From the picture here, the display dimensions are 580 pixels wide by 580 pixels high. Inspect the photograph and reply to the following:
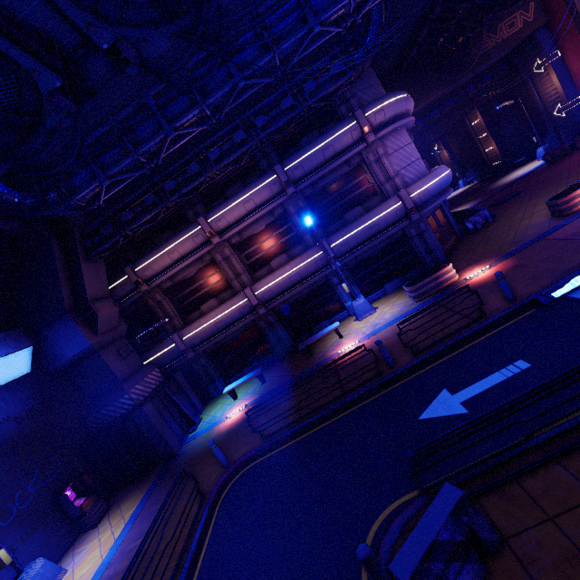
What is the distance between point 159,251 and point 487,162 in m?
36.9

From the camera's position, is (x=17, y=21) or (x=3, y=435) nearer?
(x=17, y=21)

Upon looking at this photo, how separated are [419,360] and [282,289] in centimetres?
867

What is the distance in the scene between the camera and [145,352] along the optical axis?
1736cm

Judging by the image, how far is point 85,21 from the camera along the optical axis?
19.9 feet

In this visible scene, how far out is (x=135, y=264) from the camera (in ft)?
53.7

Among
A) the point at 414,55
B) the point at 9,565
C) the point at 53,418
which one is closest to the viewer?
the point at 9,565

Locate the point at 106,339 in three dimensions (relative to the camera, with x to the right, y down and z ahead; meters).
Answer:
(-9.22, 2.48, 14.56)

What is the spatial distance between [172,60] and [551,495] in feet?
47.4

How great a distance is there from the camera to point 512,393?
6527 millimetres

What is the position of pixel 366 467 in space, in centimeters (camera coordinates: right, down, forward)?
(185, 428, 700)

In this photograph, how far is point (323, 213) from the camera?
655 inches

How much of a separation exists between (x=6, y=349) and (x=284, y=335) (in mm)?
12705

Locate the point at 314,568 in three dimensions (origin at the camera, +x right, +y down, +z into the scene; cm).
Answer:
(48, 534, 556)

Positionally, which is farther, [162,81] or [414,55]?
[414,55]

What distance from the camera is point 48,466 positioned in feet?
40.1

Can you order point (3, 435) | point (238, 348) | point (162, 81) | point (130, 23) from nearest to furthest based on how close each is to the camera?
1. point (130, 23)
2. point (162, 81)
3. point (3, 435)
4. point (238, 348)

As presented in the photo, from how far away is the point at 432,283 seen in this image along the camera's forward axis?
1317 centimetres

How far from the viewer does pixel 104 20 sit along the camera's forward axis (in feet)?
21.4

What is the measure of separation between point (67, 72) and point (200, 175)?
5.94 metres

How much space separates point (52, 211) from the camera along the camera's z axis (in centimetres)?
900

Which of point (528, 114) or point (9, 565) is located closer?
point (9, 565)

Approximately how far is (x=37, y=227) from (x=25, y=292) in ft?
9.89
